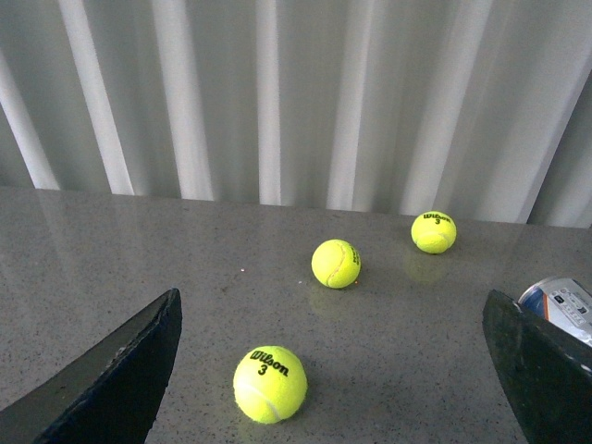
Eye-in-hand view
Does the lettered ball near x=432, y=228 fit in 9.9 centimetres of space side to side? Yep.
